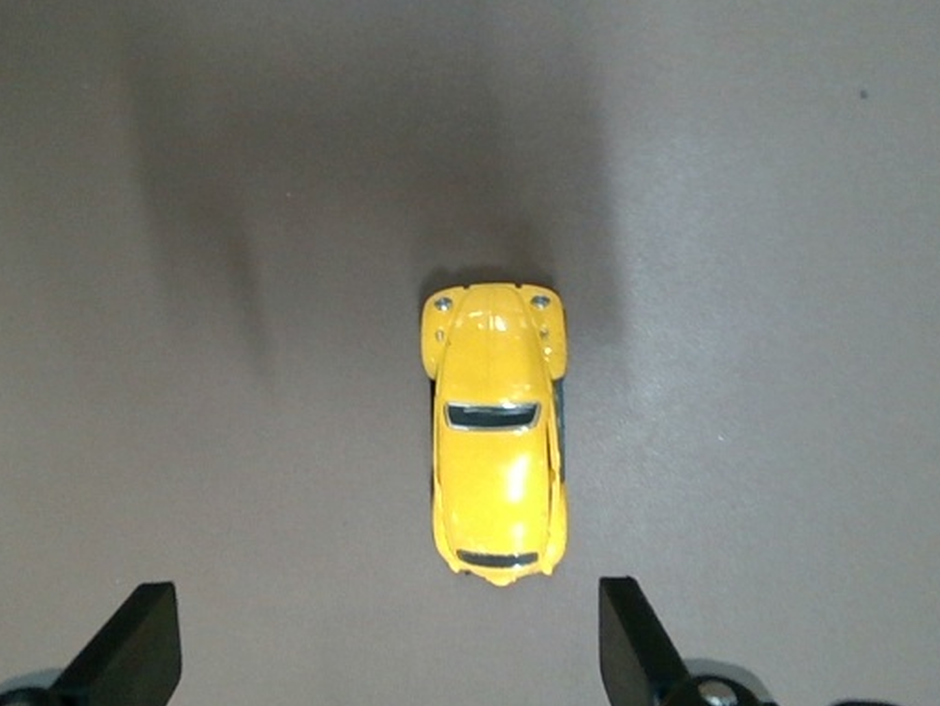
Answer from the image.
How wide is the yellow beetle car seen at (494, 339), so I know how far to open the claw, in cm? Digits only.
3.8

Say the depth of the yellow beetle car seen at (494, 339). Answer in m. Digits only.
0.202

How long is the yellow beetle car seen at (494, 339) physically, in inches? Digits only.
3.7

